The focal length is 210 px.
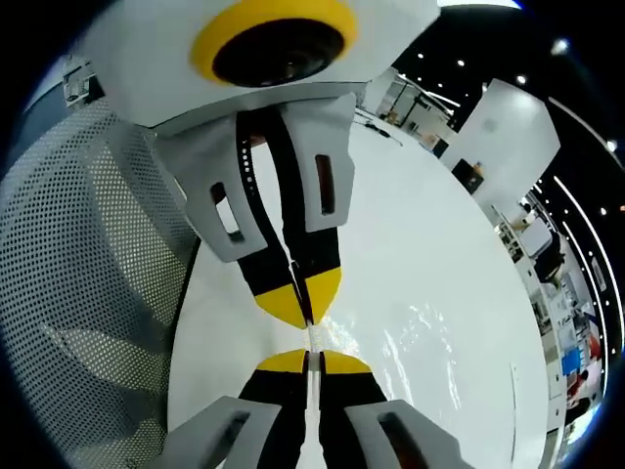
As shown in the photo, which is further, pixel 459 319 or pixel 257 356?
pixel 459 319

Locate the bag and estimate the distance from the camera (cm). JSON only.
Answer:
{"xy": [420, 337], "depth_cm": 20.3}

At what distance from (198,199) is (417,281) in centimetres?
28.9

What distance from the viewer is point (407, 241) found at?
322 millimetres

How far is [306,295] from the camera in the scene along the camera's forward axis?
11.5cm

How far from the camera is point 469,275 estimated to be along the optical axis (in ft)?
1.16

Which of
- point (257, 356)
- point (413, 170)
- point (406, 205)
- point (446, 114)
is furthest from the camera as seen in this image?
point (446, 114)

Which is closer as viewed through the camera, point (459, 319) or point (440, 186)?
point (459, 319)

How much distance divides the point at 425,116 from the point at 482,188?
3394 mm

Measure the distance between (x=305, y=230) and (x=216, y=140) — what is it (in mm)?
55

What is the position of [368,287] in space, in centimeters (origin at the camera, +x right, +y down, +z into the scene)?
(6.5, 6.1, 22.7)

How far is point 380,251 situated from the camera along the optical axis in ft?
0.91

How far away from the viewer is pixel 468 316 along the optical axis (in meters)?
0.26

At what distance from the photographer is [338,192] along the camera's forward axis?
0.291 ft

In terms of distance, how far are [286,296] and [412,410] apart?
8.6 cm

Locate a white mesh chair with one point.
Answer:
(87, 274)

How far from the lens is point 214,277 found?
0.556 feet

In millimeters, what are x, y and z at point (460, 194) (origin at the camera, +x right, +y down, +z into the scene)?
(732, -210, 818)

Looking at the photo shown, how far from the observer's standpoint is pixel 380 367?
164 mm
